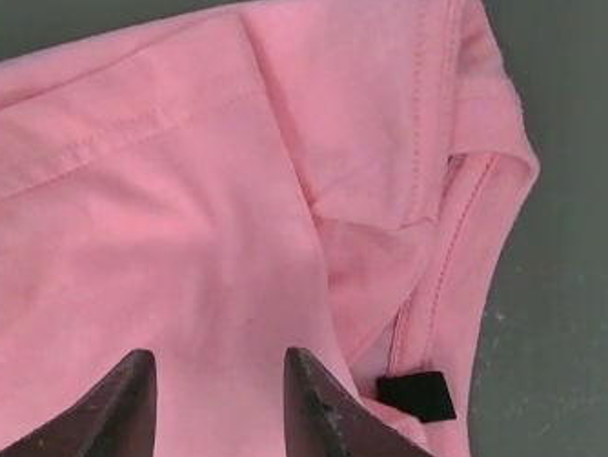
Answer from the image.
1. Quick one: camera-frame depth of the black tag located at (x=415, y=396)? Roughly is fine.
roughly 20 centimetres
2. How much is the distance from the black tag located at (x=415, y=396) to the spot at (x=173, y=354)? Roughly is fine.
roughly 7 centimetres
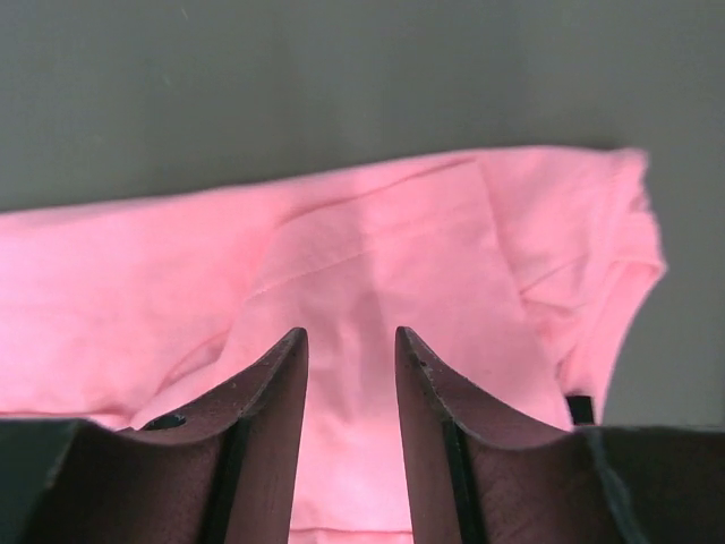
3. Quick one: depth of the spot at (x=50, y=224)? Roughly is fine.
roughly 18 centimetres
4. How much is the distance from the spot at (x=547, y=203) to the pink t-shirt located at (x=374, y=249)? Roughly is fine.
roughly 7 centimetres
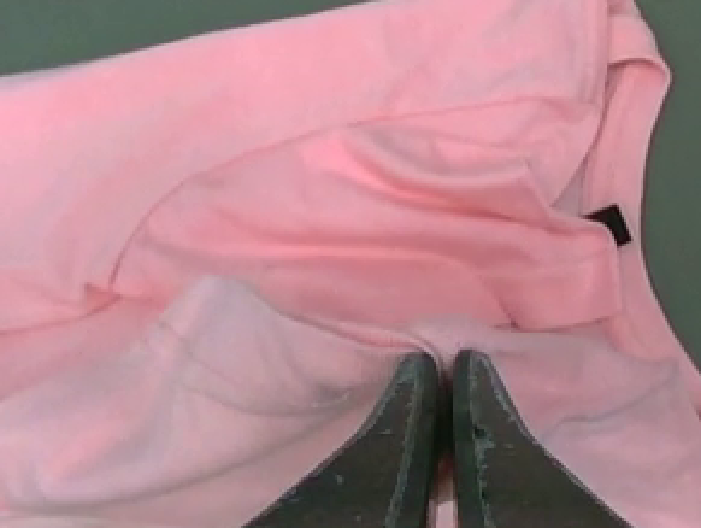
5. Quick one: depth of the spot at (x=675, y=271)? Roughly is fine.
roughly 35 centimetres
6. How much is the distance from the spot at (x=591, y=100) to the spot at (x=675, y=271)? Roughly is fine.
roughly 7 centimetres
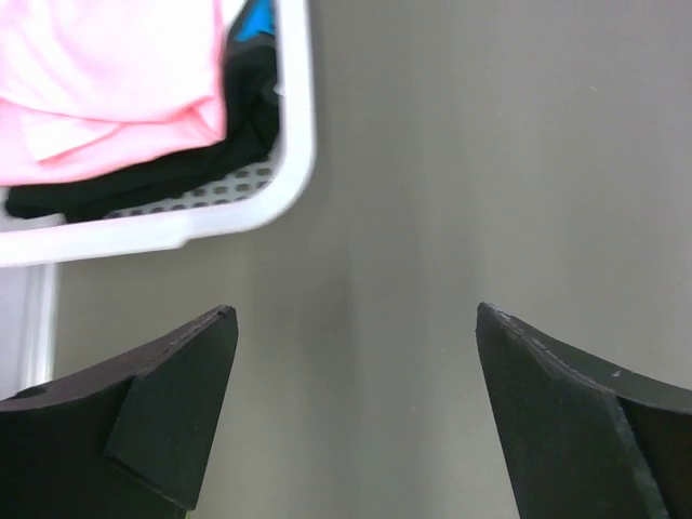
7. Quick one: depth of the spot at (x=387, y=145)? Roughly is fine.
roughly 29 centimetres
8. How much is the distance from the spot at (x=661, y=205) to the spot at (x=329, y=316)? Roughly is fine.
roughly 22 centimetres
